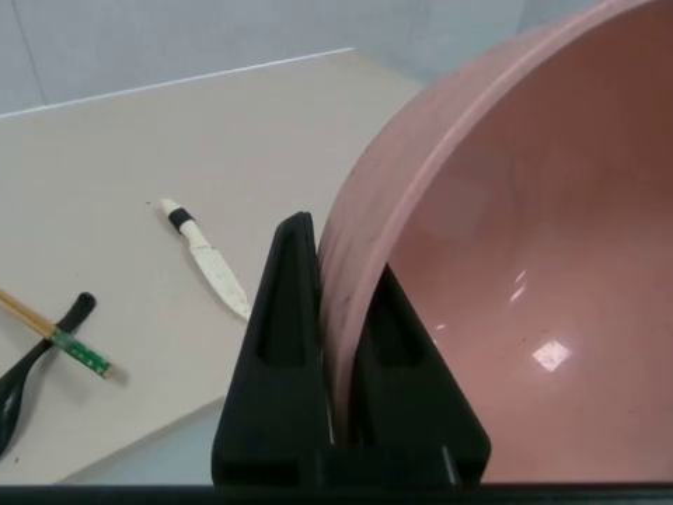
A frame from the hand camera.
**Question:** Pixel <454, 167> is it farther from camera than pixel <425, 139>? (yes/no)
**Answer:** Yes.

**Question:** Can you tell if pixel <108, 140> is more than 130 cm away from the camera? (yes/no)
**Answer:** No.

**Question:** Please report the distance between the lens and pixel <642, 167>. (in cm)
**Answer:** I'd say 15.0 cm.

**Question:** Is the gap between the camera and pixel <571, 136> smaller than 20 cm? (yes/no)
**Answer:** Yes.

